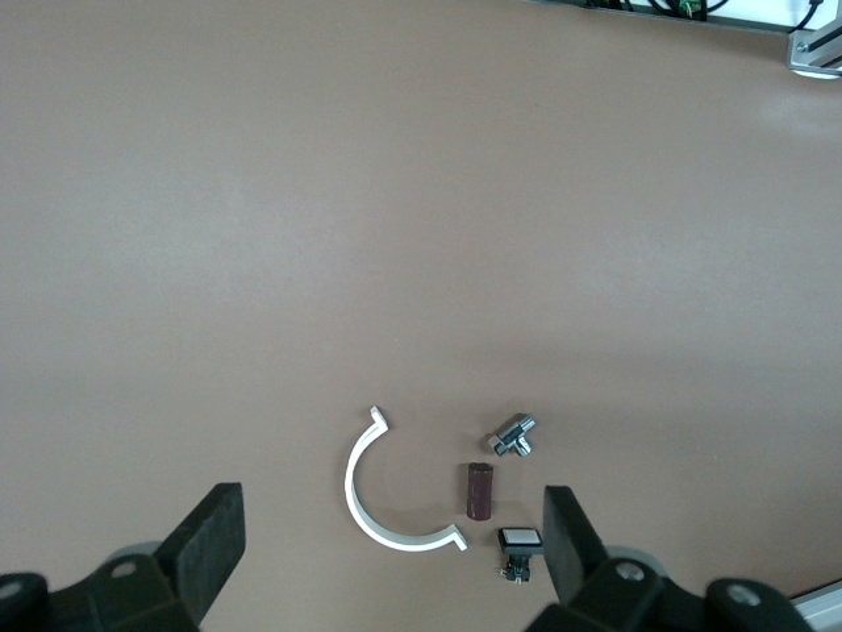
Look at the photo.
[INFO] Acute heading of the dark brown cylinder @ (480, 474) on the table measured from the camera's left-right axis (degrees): 86
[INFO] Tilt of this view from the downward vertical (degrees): 5
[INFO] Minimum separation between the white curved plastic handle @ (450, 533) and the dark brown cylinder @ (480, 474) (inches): 0.8
